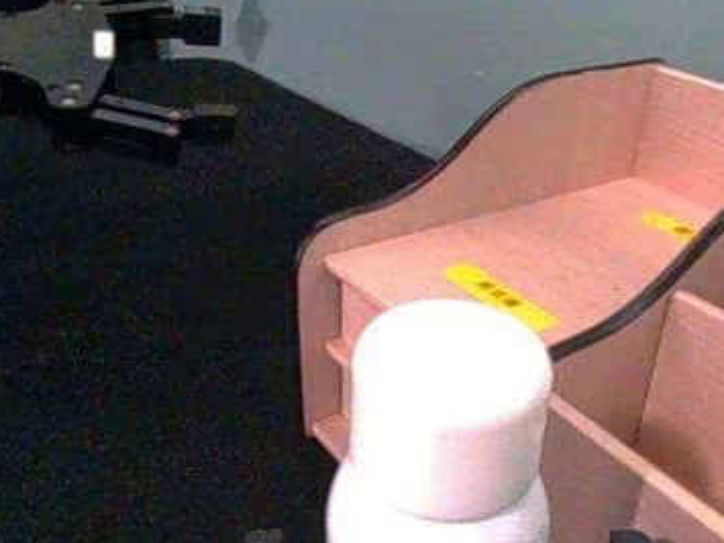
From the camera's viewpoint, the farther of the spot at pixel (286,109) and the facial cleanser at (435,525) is the spot at pixel (286,109).
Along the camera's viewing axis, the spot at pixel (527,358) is 138 mm out.
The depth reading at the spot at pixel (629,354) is 240 mm.
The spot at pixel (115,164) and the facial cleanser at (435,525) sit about 523 mm from each other.
